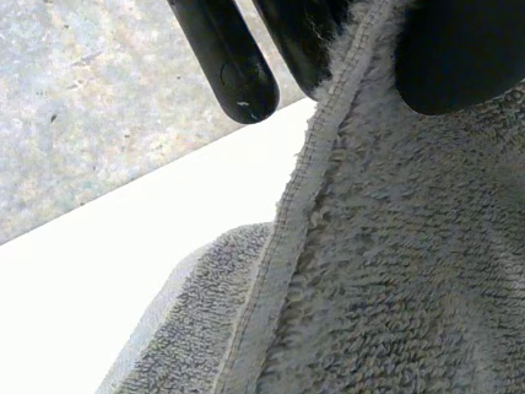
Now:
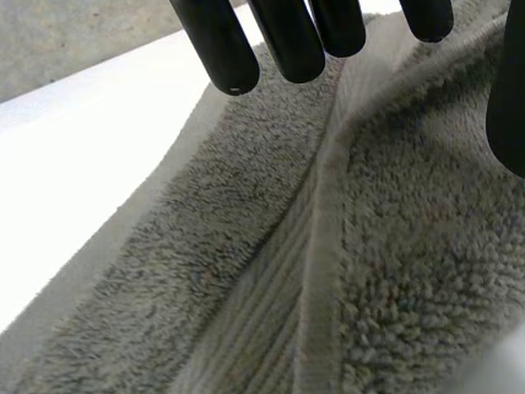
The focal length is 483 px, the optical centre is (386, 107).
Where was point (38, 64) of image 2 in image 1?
[70, 188]
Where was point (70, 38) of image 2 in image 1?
[101, 161]
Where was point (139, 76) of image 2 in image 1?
[168, 203]
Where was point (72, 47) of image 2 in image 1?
[103, 169]
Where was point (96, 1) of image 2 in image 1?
[127, 123]
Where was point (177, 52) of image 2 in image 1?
[205, 172]
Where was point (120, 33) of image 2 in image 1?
[150, 152]
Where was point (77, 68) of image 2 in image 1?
[107, 189]
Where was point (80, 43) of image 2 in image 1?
[111, 165]
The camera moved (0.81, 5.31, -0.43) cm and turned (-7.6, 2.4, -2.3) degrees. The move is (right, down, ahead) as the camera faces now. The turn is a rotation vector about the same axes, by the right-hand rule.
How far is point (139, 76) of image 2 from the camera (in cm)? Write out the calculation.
Same point in image 1: (168, 203)
Lens distortion: small
With the camera's turn undone = (168, 203) rotated by (7.6, -2.4, 2.3) degrees = (145, 130)
Parallax in y = 130 − 76 = 54 px
Pixels from centre = 130 − 107 = 23 px
Depth = (focal length × move down − pixels from centre × move ahead) ÷ parallax = (483 × 5.31 − 23 × (-0.43)) ÷ 54 = (2564.73 − (-9.89)) ÷ 54 = 2574.62 ÷ 54 = 47.7 cm
